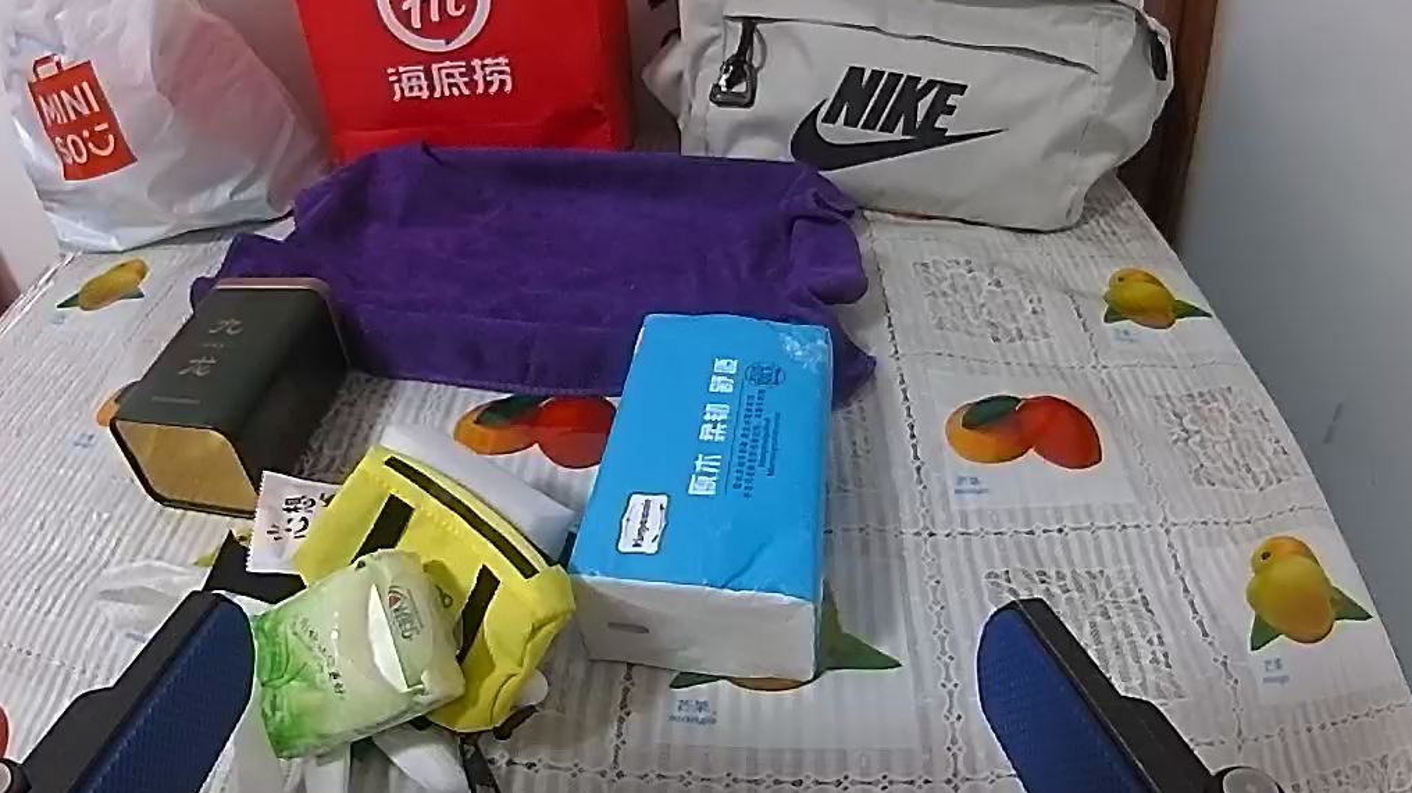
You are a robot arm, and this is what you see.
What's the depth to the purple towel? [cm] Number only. 54.5
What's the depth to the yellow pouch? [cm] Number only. 27.3
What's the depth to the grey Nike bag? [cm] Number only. 51.2
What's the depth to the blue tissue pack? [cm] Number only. 28.5
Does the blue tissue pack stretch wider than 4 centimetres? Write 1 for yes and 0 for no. 1
